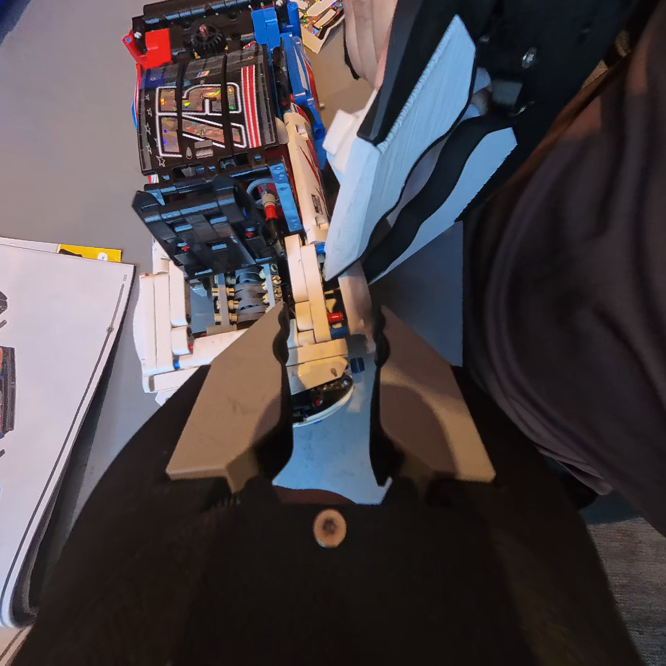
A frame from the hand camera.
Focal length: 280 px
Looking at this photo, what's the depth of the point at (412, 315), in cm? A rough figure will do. 21
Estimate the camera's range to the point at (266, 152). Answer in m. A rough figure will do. 0.14
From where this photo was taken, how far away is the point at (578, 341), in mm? 165
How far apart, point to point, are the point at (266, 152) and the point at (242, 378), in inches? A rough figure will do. 5
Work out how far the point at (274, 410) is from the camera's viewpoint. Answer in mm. 77
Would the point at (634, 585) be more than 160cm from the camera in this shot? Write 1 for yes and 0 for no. 0
